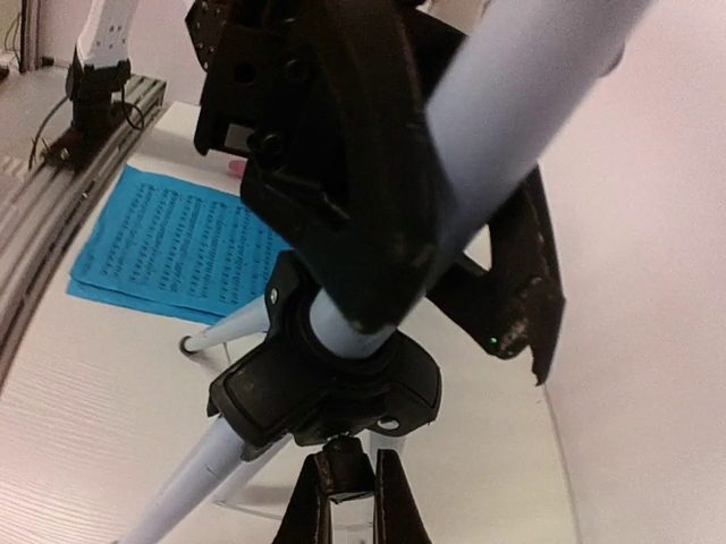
### How far back is the point at <577, 253> relative to the small black knob seen at <346, 465>, as seen by the camera? Roughly is fine. Tell me briefly.
The gap is 506 mm.

### How far back is the point at <623, 290> relative to the point at <62, 381>, as seen by the camera? Roughly is fine. Tell me briefly.
The gap is 195 mm.

### How far back is the point at <301, 79> relative to the point at <403, 96>, as seen by the camera? Roughly is fine. Tell me briefly.
The gap is 32 mm.

